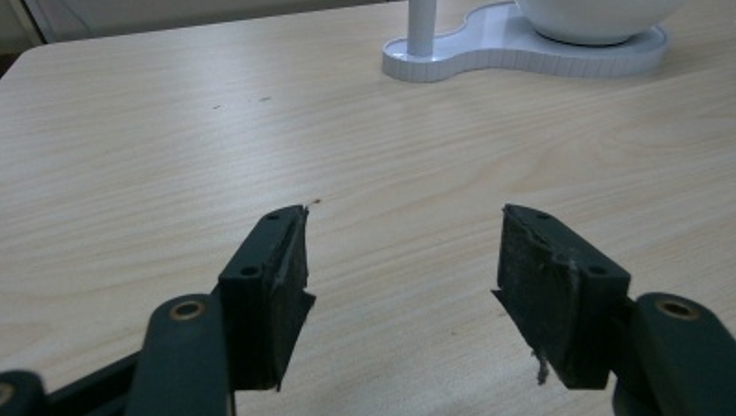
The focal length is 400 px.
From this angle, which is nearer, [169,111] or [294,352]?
[294,352]

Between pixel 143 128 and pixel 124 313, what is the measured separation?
147mm

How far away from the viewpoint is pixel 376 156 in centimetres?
22.2

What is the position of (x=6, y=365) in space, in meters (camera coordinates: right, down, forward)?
(-0.117, 0.051, 0.131)

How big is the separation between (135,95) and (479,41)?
0.26m

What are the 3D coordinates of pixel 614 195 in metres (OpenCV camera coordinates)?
(0.121, -0.006, 0.195)

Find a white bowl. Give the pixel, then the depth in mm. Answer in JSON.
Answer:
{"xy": [594, 6], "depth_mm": 276}

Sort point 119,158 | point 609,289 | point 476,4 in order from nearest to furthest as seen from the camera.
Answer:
point 609,289 < point 119,158 < point 476,4

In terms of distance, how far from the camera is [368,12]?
44.7 centimetres

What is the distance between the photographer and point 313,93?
0.28 meters

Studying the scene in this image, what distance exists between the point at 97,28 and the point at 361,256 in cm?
146.9

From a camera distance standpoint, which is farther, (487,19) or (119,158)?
(487,19)

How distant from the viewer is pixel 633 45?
310 millimetres

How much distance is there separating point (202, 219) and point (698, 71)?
0.38 m

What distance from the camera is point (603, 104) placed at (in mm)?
269

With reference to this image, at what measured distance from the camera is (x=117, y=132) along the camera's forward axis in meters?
0.25

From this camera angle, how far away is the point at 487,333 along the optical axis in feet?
0.45

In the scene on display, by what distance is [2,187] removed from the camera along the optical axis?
0.20 meters
